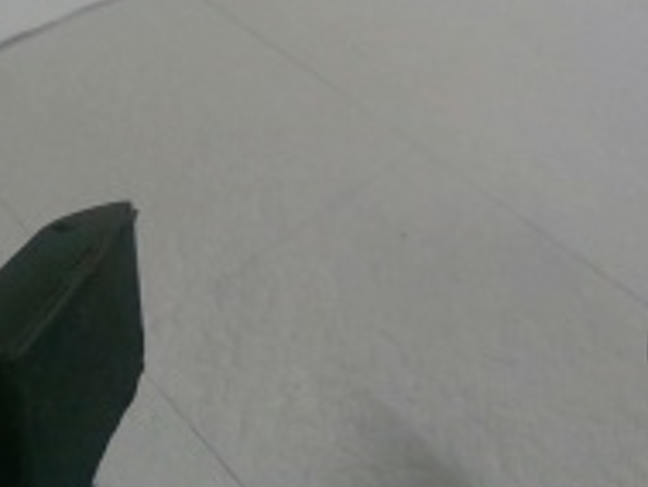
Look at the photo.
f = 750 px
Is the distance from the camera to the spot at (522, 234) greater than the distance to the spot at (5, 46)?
Nope
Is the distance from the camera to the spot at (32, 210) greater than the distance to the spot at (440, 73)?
Nope
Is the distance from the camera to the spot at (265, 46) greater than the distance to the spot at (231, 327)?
Yep
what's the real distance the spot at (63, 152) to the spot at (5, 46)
2.2 in
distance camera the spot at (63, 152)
7.7 in
